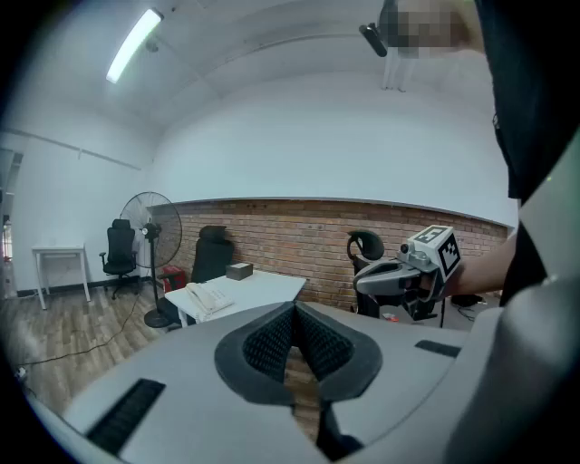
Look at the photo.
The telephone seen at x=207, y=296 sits 0.520 m from the camera.
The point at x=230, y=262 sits 1.231 m from the camera.
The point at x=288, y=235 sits 1.204 m from the camera.
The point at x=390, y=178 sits 0.901 m from the camera.
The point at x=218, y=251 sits 1.249 m from the camera.
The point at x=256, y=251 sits 1.279 m from the camera.
